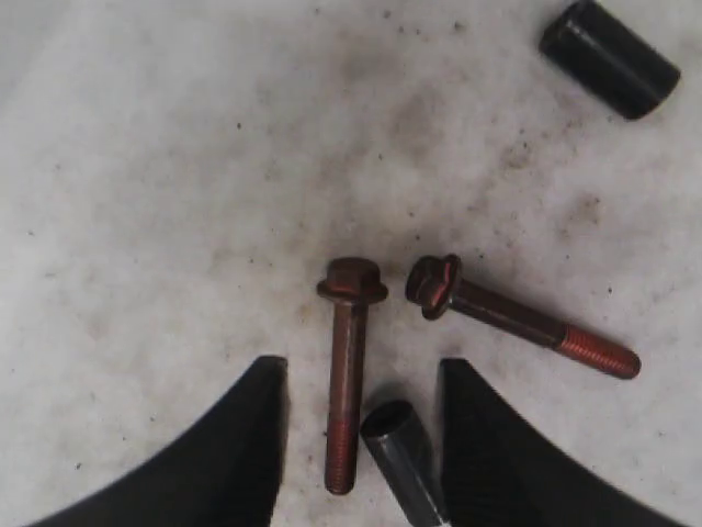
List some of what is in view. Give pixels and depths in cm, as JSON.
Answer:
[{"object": "black sleeve", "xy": [400, 462], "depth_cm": 15.6}]

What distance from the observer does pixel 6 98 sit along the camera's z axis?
0.150 meters

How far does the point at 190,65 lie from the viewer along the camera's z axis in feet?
0.494

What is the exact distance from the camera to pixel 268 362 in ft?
0.354

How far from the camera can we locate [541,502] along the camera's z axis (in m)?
0.065

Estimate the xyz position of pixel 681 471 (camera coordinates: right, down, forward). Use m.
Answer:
(0.106, 0.074, 0.175)

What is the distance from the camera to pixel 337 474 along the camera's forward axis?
0.165 meters

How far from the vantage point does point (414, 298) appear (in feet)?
0.499

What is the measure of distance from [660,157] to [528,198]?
0.040 metres

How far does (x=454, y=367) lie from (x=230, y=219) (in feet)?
0.267

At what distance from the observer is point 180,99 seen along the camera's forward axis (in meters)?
0.152

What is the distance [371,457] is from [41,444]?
10.1 cm

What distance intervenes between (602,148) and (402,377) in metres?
0.090

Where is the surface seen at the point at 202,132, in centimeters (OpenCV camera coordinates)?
(-4.2, -3.0, 15.3)

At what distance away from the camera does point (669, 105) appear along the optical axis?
0.156m
